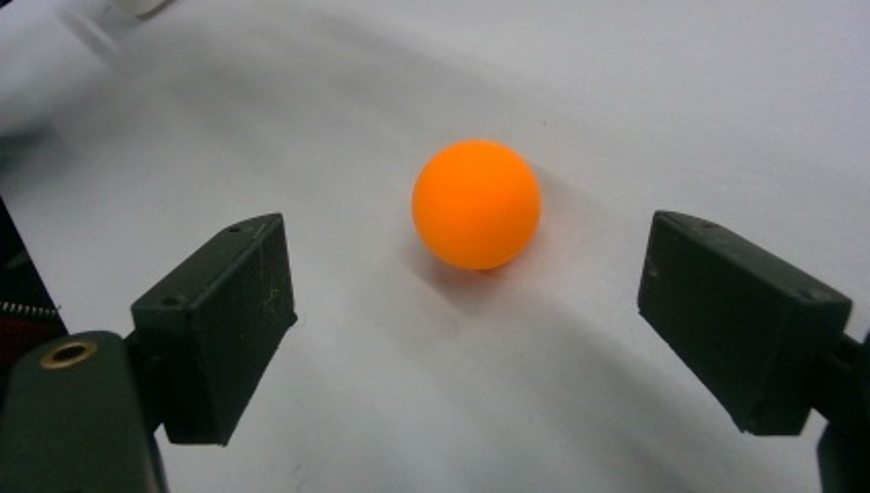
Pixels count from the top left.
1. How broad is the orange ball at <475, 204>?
3.8 centimeters
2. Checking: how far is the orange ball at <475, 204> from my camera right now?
12.6 centimeters
